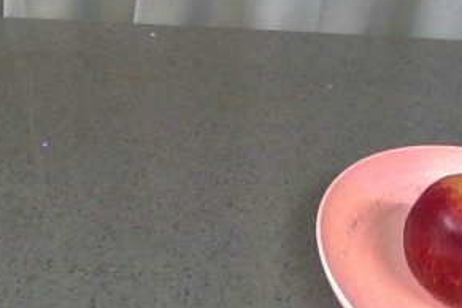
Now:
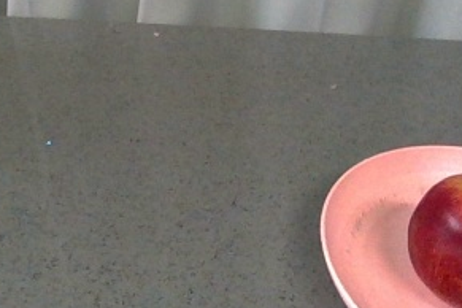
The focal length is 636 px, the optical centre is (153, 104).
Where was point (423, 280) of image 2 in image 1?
[418, 280]
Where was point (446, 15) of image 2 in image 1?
[444, 13]
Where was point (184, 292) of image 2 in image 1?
[180, 294]
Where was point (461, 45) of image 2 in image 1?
[458, 44]
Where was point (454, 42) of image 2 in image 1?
[451, 41]
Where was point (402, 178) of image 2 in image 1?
[398, 178]
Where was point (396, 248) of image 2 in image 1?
[391, 249]
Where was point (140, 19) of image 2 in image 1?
[136, 20]
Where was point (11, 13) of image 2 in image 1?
[8, 14]
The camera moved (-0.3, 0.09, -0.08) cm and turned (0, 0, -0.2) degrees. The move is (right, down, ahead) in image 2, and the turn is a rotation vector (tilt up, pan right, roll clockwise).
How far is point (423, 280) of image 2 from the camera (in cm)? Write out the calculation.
In image 1: (418, 280)
Lens distortion: small
Without the rotation = (418, 280) rotated by (0, 0, 0.2) degrees = (417, 281)
Shift in x = 417 - 423 = -6 px, too small to triangulate
Depth by eye ~ 38.1 cm
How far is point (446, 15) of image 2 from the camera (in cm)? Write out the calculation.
In image 1: (444, 13)
Lens distortion: small
Without the rotation = (444, 13) rotated by (0, 0, 0.2) degrees = (444, 14)
Shift in x = 444 - 446 = -2 px, too small to triangulate
Depth by eye ~ 70.4 cm
